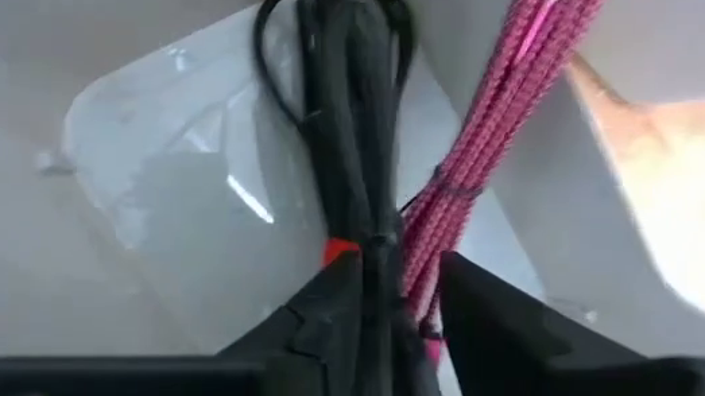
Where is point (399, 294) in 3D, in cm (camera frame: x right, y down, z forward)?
(1.2, 2.4, 10.9)

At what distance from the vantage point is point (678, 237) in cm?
23.4

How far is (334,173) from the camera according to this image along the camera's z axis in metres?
0.13

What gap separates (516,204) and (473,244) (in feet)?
0.08

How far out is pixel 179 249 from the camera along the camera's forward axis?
0.465ft

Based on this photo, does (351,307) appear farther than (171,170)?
No

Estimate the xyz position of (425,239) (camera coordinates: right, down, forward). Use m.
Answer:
(0.019, 0.010, 0.112)

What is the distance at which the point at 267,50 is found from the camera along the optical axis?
152mm

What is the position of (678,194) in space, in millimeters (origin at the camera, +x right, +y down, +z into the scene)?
(177, -2, 234)

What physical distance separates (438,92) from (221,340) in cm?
12.4

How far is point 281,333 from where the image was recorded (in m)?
0.07

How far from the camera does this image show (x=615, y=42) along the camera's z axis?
17.3 centimetres

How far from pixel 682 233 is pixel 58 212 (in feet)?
0.94

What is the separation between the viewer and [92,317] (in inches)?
5.25

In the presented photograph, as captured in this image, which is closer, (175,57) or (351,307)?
(351,307)

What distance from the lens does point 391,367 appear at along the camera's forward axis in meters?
0.11

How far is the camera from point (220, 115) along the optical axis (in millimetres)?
147

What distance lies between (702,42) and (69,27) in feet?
0.69

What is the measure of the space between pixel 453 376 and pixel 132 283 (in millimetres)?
123

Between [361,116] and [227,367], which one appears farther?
[361,116]

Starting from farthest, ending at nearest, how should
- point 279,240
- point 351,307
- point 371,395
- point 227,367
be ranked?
point 279,240, point 371,395, point 351,307, point 227,367

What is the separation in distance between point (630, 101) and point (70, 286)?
238 millimetres

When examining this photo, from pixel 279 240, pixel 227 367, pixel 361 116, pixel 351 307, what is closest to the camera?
pixel 227 367
